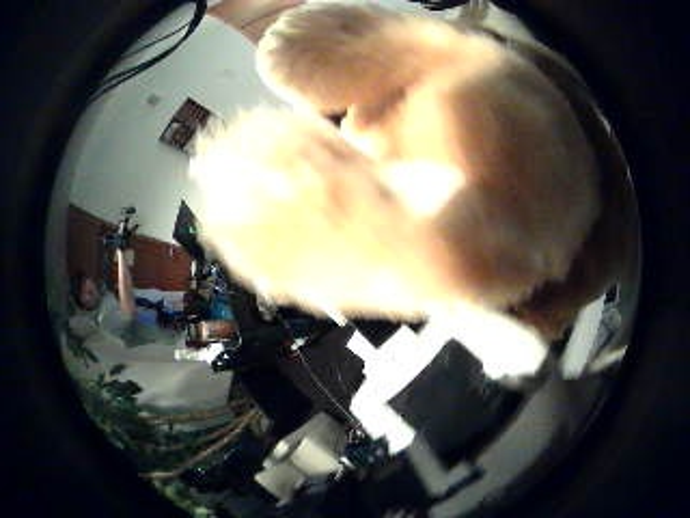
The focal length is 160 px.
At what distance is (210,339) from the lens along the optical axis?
484mm

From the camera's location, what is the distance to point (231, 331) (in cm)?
55.8

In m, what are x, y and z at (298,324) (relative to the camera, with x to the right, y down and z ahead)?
(-0.260, 0.415, 0.911)

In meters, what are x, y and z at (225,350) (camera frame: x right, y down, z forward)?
(-0.486, 0.397, 0.521)

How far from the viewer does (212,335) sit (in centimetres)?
48.7

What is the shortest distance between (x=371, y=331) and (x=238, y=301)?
2.406ft

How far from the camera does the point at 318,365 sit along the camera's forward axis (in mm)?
1222

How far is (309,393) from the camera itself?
118.8 centimetres

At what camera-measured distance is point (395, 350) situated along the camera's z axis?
15.15 inches

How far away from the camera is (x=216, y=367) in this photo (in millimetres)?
607

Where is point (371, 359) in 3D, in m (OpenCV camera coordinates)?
(0.084, 0.292, 0.406)

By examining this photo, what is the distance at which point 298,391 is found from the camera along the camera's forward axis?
1226mm

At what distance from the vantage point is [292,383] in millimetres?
1291
